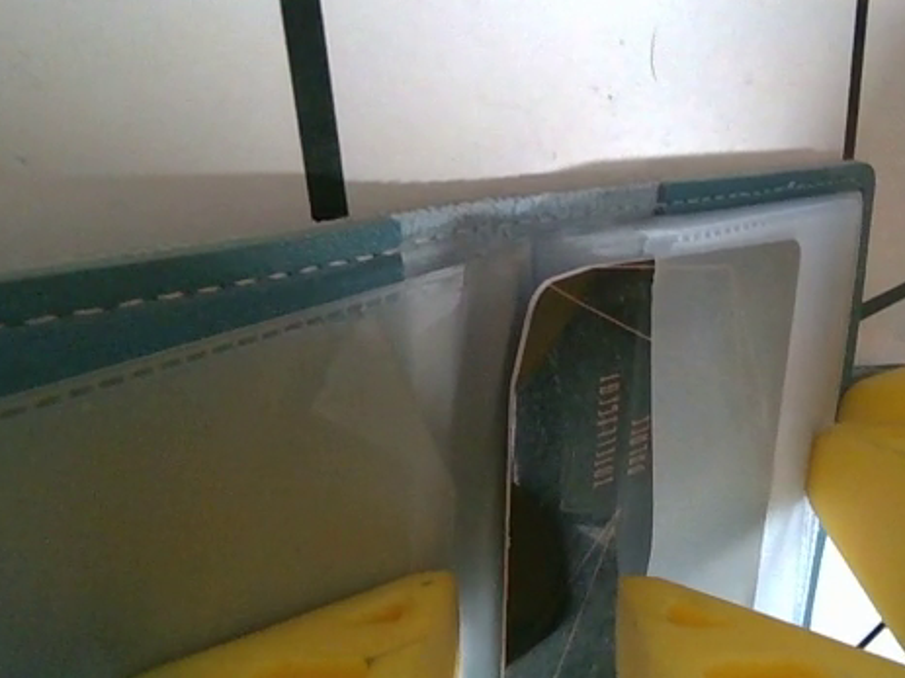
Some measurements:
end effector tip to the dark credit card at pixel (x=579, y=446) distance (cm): 2
